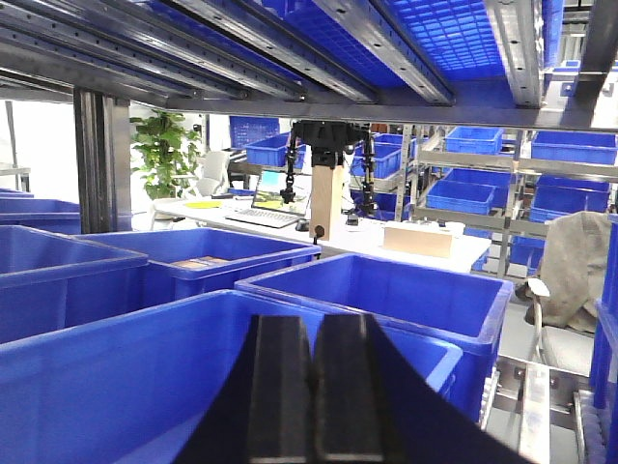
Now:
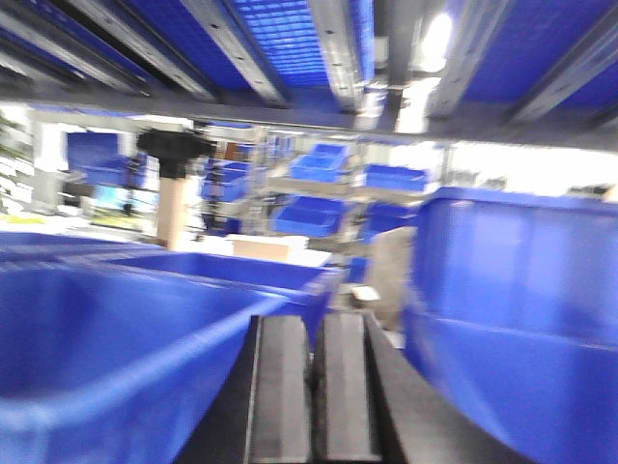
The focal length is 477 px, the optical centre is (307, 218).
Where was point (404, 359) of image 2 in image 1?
on the gripper
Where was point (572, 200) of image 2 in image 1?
out of view
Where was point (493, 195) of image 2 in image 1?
out of view
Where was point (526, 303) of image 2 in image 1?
out of view
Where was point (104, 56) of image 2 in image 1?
[265, 68]
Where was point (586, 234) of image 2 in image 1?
out of view
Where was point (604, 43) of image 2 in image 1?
out of view
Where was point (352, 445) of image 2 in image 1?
moved
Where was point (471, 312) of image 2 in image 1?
out of view
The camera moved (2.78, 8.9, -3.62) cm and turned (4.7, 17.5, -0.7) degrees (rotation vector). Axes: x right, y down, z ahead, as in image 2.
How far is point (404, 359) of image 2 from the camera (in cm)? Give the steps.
Match in image 1: it moves with the camera, so can't triangulate
Depth ≈ 10.3 cm
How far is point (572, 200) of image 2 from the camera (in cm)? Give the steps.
Match in image 1: out of view, so can't triangulate
Depth ≈ 53.1 cm
